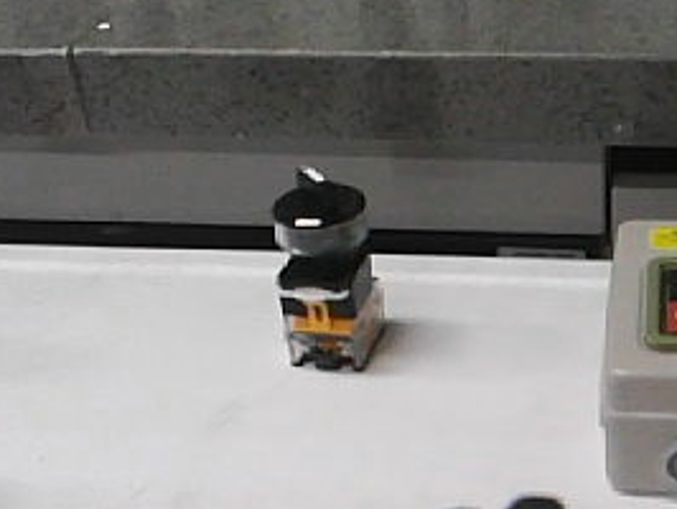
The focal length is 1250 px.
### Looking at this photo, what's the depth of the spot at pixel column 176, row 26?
552 mm

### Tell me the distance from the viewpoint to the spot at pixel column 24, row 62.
543 mm

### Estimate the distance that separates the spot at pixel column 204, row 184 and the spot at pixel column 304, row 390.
135 mm

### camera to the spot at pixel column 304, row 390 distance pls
474 mm

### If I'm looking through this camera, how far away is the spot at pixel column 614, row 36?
495 mm

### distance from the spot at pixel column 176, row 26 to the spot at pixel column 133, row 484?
210 mm

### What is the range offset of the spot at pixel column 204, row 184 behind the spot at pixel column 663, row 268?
152 mm

